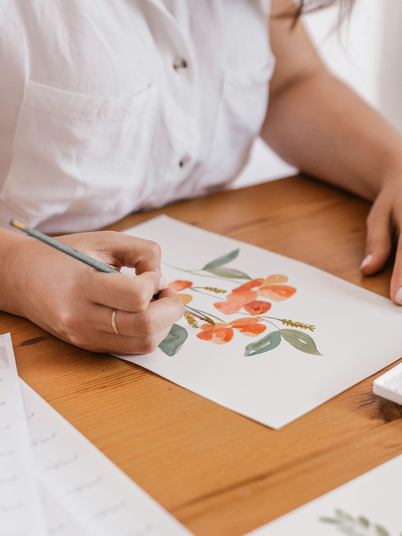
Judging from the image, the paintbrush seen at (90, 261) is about 16 centimeters long.
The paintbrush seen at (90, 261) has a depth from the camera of 59 centimeters.
